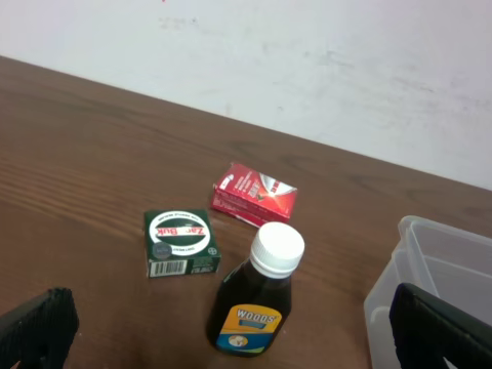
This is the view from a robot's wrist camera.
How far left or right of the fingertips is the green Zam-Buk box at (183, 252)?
Probably 3.6 cm to the left.

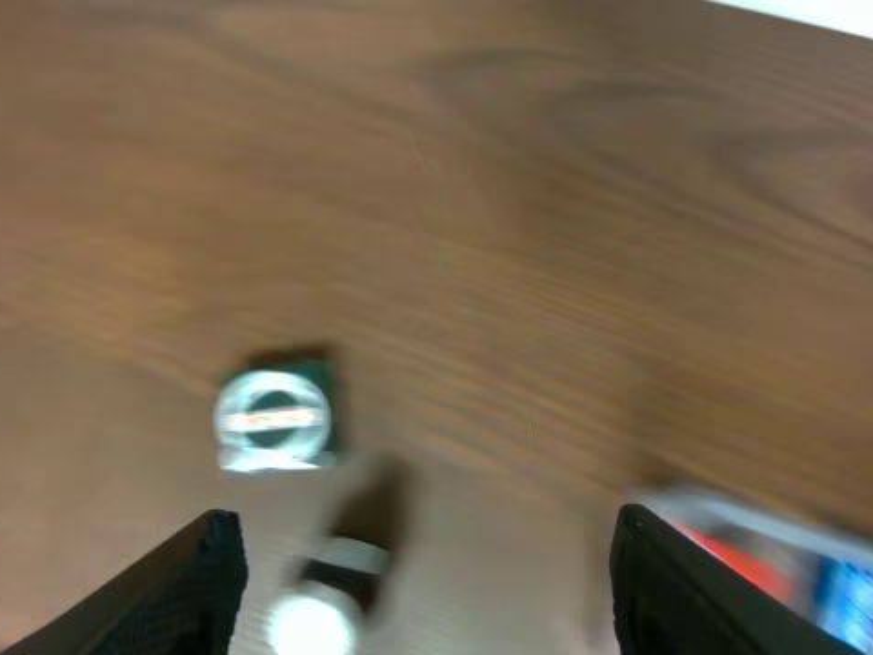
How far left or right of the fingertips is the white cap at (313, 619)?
Probably 4.2 cm to the left.

